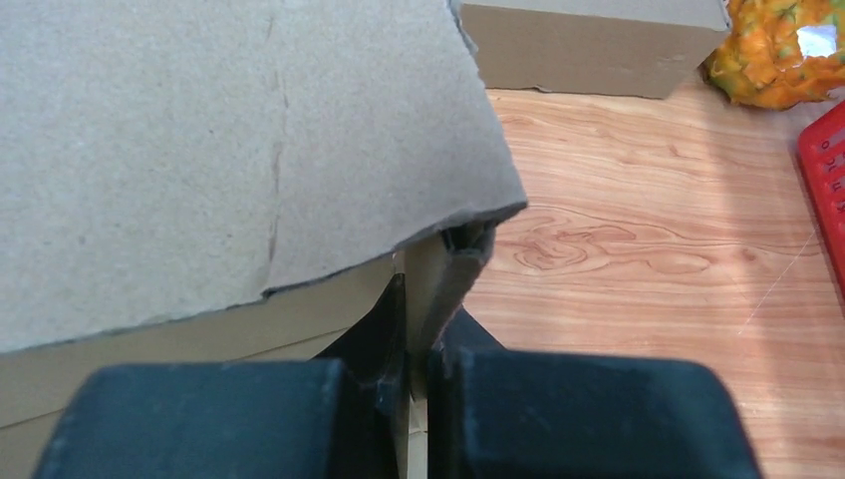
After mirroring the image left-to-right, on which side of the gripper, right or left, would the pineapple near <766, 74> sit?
Left
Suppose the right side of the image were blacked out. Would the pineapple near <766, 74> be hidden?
Yes
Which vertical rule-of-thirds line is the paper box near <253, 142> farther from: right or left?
Right
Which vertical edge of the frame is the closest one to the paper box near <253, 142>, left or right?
Left
